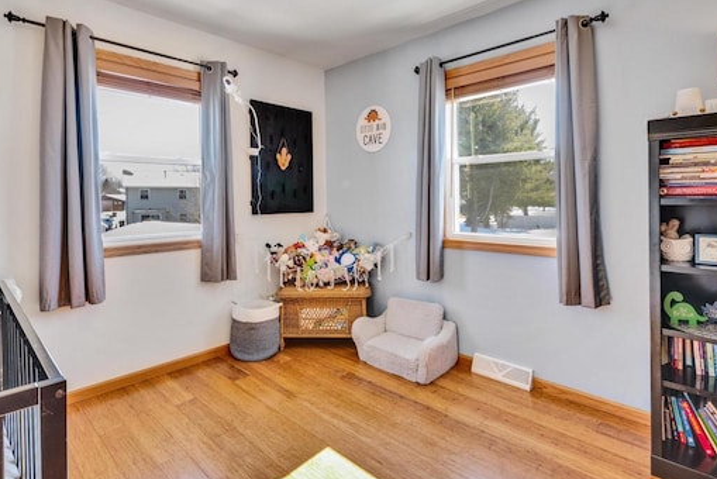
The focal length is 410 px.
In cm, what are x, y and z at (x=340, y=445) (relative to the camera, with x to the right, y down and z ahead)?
(-9, 100, 200)

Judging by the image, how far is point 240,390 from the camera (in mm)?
2582

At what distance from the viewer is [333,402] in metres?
2.44

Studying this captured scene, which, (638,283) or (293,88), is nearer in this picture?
(638,283)

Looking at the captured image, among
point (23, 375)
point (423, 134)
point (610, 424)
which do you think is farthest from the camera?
point (423, 134)

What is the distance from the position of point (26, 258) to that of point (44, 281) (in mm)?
180

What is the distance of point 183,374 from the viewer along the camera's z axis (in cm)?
283

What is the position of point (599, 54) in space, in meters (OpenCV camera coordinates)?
(1.33, -1.02, 2.24)

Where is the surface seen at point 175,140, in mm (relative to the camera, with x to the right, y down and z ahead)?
(-1301, -707, 2869)

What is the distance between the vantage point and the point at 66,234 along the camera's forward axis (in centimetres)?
226

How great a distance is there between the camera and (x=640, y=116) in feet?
7.00

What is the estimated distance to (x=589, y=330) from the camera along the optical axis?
239 cm

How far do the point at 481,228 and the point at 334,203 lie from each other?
56.4 inches

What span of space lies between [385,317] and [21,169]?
8.20 ft

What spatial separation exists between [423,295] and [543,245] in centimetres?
99

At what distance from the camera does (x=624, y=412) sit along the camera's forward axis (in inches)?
89.3

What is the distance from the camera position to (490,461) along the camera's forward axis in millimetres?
1890

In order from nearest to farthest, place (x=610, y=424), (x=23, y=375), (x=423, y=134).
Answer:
(x=23, y=375), (x=610, y=424), (x=423, y=134)

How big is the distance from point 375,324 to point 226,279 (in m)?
1.18

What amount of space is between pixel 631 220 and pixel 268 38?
2.68m

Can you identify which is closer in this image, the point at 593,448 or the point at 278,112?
the point at 593,448

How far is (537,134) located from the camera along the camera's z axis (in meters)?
2.59

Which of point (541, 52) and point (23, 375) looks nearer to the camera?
point (23, 375)
